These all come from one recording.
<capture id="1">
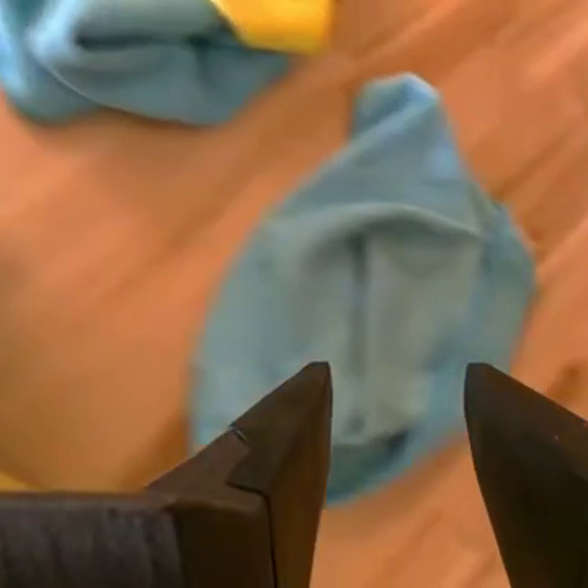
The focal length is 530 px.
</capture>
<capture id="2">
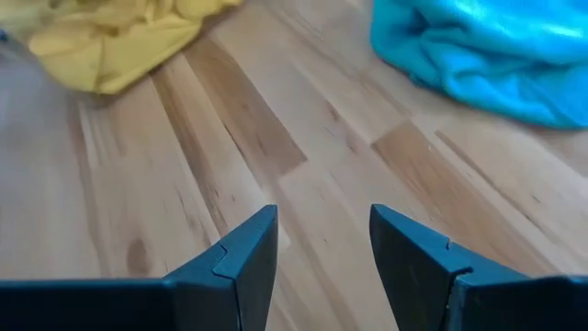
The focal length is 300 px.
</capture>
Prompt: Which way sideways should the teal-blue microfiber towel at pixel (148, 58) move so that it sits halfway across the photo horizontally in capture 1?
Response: right

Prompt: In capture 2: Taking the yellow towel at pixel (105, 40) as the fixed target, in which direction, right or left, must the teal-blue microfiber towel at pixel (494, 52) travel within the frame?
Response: left

